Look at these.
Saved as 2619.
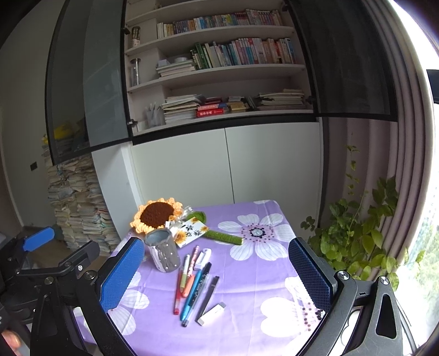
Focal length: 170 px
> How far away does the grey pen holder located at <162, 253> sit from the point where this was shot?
37 cm.
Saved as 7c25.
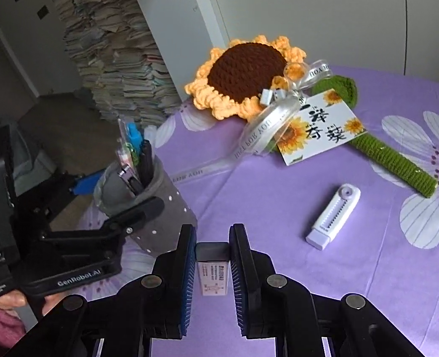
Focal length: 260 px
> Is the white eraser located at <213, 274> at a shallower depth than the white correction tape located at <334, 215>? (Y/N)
Y.
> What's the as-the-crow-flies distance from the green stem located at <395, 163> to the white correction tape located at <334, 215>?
10 cm.
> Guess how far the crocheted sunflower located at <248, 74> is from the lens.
36 cm.
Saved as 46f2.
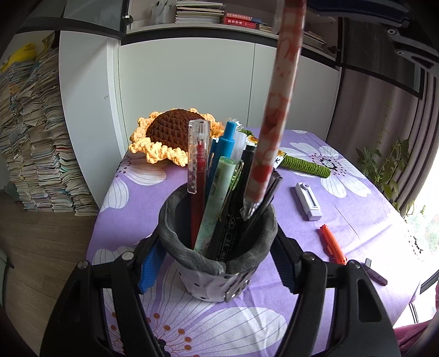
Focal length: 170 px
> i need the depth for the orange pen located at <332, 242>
18 cm.
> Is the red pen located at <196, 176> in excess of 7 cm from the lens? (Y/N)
Y.
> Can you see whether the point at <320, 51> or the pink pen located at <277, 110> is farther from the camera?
The point at <320, 51>.
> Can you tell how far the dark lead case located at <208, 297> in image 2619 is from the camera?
30 cm.
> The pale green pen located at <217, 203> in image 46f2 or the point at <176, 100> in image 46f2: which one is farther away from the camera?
The point at <176, 100> in image 46f2.
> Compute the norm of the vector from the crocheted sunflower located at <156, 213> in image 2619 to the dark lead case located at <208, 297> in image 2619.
36 cm.
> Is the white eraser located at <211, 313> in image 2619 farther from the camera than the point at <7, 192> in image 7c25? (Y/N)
Y.
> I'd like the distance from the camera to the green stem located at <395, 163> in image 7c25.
24 cm.
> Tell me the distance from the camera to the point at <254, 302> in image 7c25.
8 cm.
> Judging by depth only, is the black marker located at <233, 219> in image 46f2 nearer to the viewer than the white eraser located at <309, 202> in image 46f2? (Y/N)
Y.
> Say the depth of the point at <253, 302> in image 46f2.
13 cm.
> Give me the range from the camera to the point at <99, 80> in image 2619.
70 cm.
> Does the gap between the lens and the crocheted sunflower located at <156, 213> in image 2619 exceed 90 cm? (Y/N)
N.
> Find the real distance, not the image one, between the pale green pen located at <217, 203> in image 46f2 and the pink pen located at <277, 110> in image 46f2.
6 cm.
